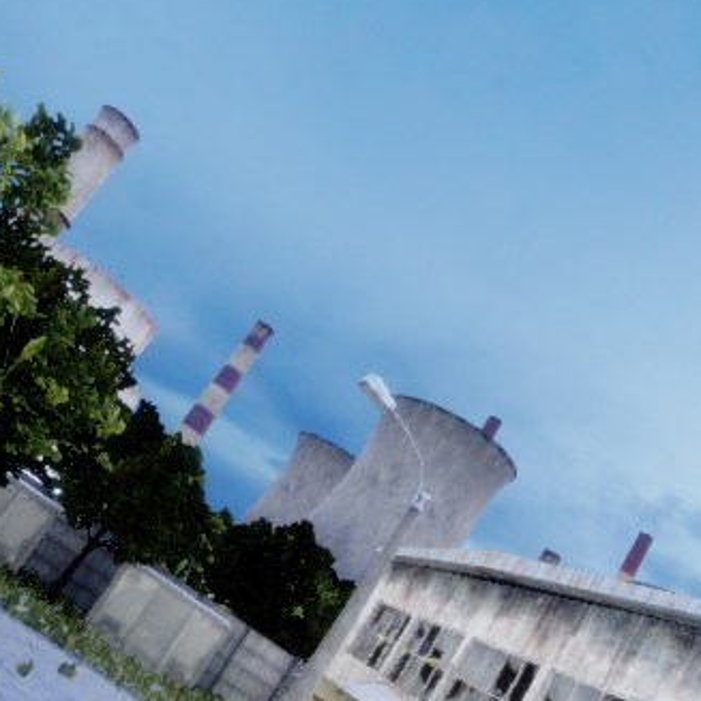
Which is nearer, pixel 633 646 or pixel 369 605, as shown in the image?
pixel 633 646

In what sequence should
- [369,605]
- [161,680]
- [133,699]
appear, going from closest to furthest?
[133,699] → [161,680] → [369,605]

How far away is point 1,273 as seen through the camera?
36.0 feet

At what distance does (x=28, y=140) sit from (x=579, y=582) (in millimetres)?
16017

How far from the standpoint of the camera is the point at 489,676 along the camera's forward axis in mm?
30594

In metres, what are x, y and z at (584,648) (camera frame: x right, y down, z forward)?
(5.63, 7.44, 16.94)

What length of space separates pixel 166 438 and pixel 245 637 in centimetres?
1108

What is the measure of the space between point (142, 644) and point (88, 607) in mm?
4612

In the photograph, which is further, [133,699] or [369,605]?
[369,605]

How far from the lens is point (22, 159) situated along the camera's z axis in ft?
36.9

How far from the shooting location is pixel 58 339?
49.6ft

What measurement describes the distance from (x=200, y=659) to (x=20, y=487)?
419 inches

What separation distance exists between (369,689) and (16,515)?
15949 millimetres

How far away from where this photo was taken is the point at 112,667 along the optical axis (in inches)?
885

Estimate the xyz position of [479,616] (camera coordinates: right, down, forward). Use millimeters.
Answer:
(3981, 8595, 21646)

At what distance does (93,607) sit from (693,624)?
22482 mm

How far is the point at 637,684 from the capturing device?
587 inches

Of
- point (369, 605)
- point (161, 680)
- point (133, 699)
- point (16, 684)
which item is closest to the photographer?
point (16, 684)

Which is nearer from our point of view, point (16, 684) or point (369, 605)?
point (16, 684)

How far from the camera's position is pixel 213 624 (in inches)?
1107

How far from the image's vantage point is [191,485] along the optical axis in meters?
35.3

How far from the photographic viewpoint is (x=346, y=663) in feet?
88.7

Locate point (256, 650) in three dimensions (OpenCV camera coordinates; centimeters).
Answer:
(-473, 1494, 3197)
